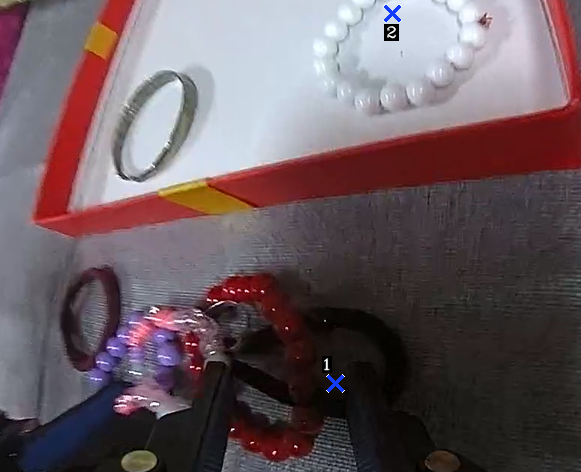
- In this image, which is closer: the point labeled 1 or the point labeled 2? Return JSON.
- {"answer": "point labeled 1"}
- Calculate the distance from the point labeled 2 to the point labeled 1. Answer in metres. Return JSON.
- {"answer_m": 0.136}
